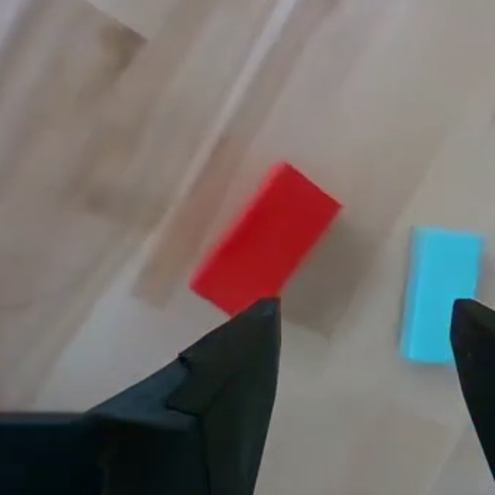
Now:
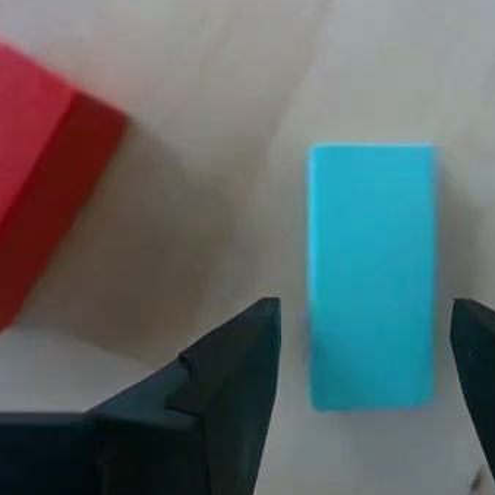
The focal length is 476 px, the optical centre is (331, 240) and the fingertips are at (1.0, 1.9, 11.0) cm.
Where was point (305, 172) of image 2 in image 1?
[413, 240]
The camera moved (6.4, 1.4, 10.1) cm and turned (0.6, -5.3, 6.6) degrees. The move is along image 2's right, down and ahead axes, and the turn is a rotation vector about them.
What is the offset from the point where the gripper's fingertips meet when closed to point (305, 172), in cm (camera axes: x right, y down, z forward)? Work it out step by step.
Match in image 1: (413, 240)
Lens distortion: small
Corrected for the turn = (413, 240) rotated by (-0.6, 5.3, -6.6) degrees = (459, 233)
Shift in x = 459 - 305 = 154 px
Pixels from centre = 459 - 331 = 128 px
Depth = (focal length · move right - pixels from centre · move ahead) / shift = (476 · 6.4 - 128 · 10.1) / 154 = (3046.4 - 1292.8) / 154 = 1753.6 / 154 = 11.4 cm
Right of the camera = (x - centre x) · depth / focal length = (305 - 331) · 11.4 / 476 = -0.6 cm
Down from the camera = (y - centre y) · depth / focal length = (172 - 240) · 11.4 / 476 = -1.6 cm
Offset = (right, down, depth) - fingertips = (-0.6, -1.6, 11.4) - (1.0, 1.9, 11.0) = (-1.6, -3.5, 0.4) cm
Between the fingers? no
